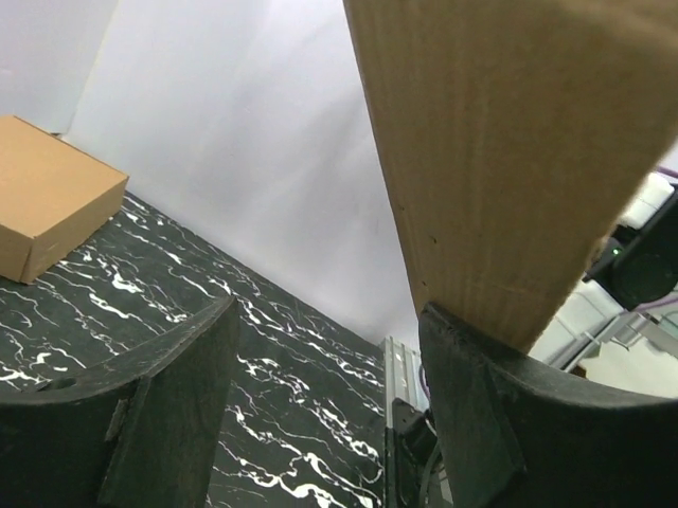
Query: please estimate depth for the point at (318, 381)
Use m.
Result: About 0.608 m
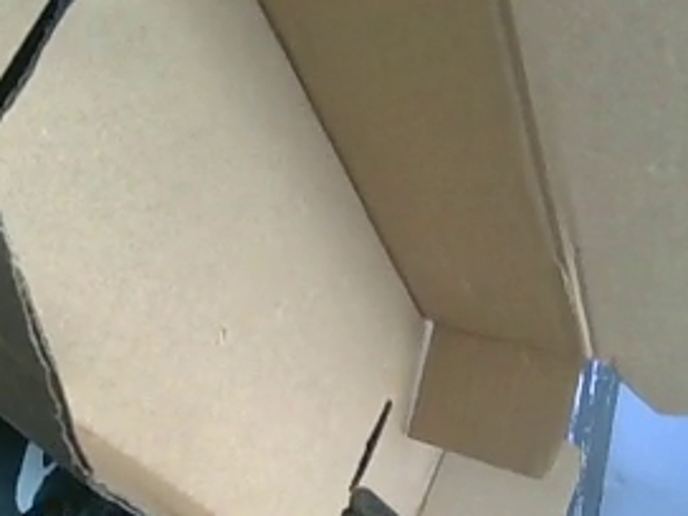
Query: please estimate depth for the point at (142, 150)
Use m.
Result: About 0.174 m
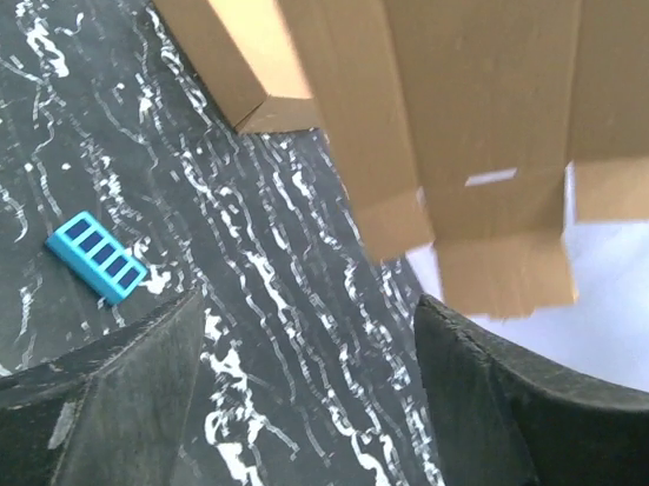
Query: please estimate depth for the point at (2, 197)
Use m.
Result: About 0.269 m
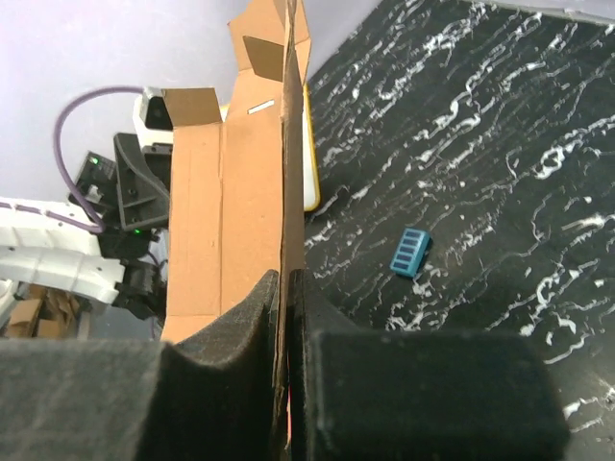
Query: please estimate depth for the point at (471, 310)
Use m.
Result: About 0.404 m
